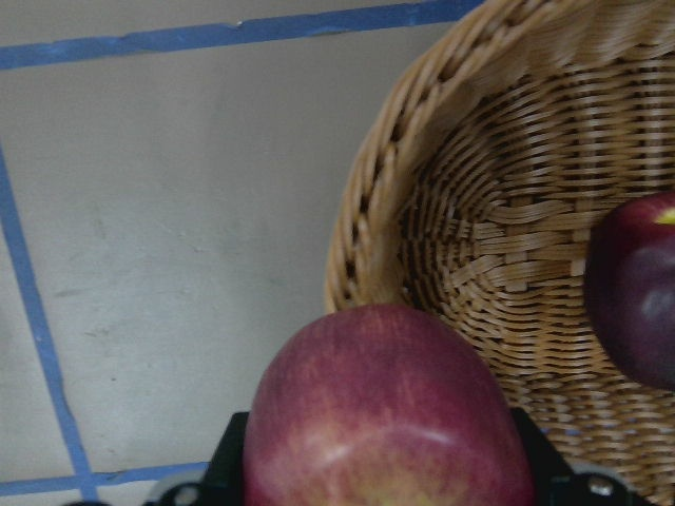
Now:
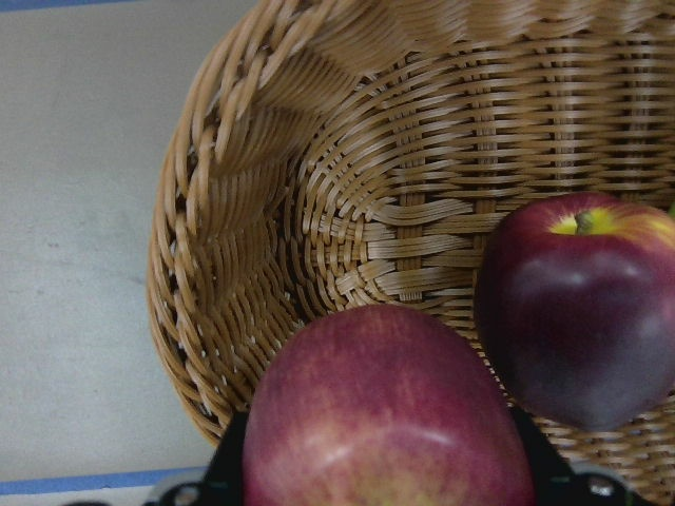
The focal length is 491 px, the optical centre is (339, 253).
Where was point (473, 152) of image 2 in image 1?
[574, 158]
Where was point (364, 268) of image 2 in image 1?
[476, 263]
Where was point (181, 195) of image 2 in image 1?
[364, 195]
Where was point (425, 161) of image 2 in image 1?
[533, 168]
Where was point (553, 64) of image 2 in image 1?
[643, 82]
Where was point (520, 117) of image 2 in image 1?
[616, 127]
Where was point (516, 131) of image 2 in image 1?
[612, 139]
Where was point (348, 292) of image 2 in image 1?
[461, 285]
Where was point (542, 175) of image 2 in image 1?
[634, 177]
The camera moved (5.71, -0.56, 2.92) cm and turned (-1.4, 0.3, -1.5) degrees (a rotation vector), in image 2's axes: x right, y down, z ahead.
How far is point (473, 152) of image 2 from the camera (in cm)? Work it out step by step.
Same point in image 1: (574, 158)
Lens distortion: small
With the camera's turn undone = (574, 158) rotated by (1.4, -0.3, 1.5) degrees = (575, 152)
Disparity in x = 575 - 473 = 102 px
Pixels from centre = 575 - 339 = 236 px
Depth = (focal length * move right - pixels from centre * move ahead) / disparity = (491 * 5.71 - 236 * 2.92) / 102 = (2803.61 - 689.12) / 102 = 2114.49 / 102 = 20.7 cm
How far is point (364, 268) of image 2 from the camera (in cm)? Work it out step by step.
Same point in image 1: (476, 263)
Lens distortion: small
With the camera's turn undone = (476, 263) rotated by (1.4, -0.3, 1.5) degrees = (473, 255)
Disparity in x = 473 - 364 = 109 px
Pixels from centre = 473 - 339 = 134 px
Depth = (focal length * move right - pixels from centre * move ahead) / disparity = (491 * 5.71 - 134 * 2.92) / 109 = (2803.61 - 391.28) / 109 = 2412.33 / 109 = 22.1 cm
